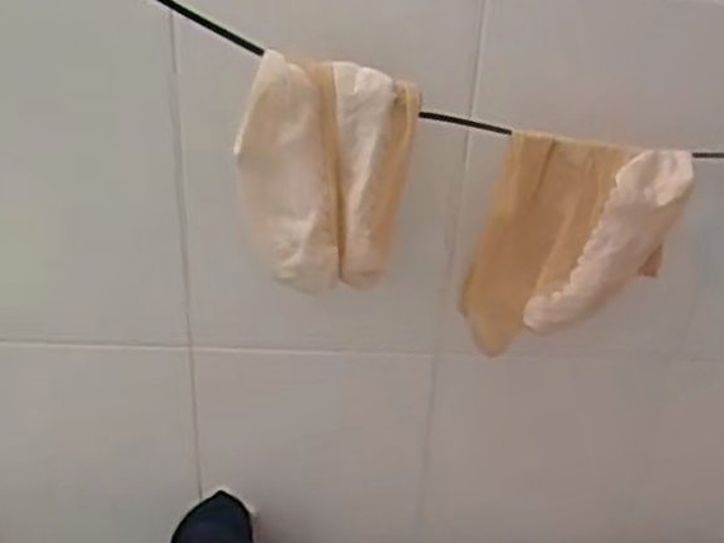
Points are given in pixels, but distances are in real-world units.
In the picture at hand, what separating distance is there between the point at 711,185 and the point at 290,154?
0.330 metres

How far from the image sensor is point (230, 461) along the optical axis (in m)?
0.812

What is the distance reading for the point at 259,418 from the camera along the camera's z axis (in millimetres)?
791

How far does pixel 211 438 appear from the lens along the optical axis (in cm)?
79.1

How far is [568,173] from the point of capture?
0.570 meters

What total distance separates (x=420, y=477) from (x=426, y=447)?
0.035m

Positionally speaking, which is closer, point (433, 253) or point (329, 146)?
point (329, 146)

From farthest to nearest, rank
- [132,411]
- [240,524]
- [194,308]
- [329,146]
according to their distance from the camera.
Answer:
[132,411], [240,524], [194,308], [329,146]

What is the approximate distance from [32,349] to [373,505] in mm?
338

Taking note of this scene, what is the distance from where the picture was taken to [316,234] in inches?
21.92

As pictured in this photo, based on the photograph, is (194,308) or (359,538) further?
(359,538)

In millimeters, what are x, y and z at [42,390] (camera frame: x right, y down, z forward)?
(-287, 107, 826)

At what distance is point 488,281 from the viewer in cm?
60.3

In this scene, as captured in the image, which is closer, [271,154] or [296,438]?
[271,154]

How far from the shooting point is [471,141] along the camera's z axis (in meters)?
0.632

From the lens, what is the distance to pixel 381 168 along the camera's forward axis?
1.798 feet

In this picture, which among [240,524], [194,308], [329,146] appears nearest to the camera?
[329,146]

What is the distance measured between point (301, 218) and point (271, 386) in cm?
25.2

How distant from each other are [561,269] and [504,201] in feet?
0.208

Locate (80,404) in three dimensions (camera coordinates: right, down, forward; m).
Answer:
(-0.263, 0.124, 0.856)

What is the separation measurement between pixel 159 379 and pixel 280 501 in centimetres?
16.9

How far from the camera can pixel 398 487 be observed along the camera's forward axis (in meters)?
0.837

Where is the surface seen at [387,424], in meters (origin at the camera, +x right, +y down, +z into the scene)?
(0.023, 0.137, 0.805)
